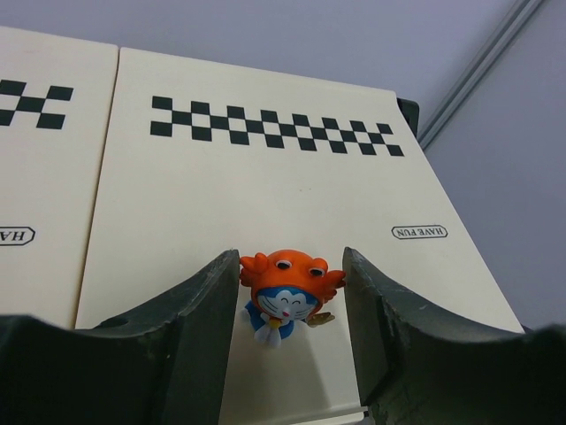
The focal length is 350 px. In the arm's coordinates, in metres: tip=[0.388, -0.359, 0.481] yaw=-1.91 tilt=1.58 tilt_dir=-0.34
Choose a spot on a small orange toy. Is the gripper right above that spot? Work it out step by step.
Small orange toy: pixel (292, 283)
Spot straight below the gripper: (271, 289)
Gap right in the picture ≈ -0.004 m
Gap up in the picture ≈ -0.019 m
Picture right, in the arm's axes = (cos(yaw), sin(yaw)) = (cos(-1.91), sin(-1.91)) = (-0.333, -0.943)
Picture up, in the arm's axes = (-sin(yaw), cos(yaw)) = (0.943, -0.333)
Move = gap right × picture right + gap up × picture up = -0.004 × (-0.333, -0.943) + (-0.019) × (0.943, -0.333) = (-0.017, 0.010) m
New position = tip + move = (0.388, -0.359) + (-0.017, 0.010) = (0.371, -0.349) m
Distance to move = √((-0.017)² + 0.010²) = 0.01972 m
Lined up (within 0.02 m)? 0.01972 < 0.02, so yes
